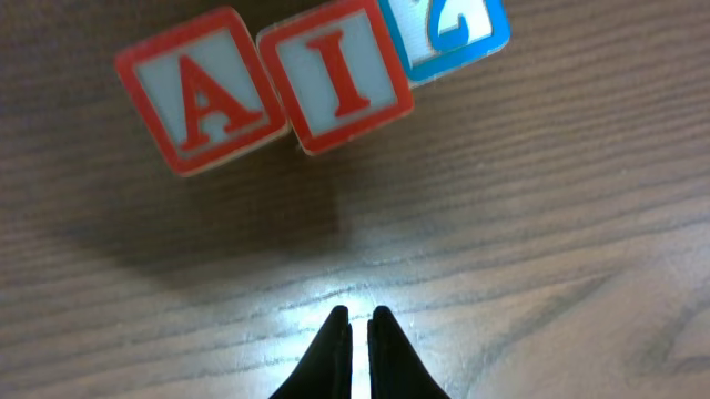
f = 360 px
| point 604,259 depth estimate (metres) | 0.141 |
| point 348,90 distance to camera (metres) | 0.086 |
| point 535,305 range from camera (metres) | 0.140 |
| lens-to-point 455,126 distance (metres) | 0.124 |
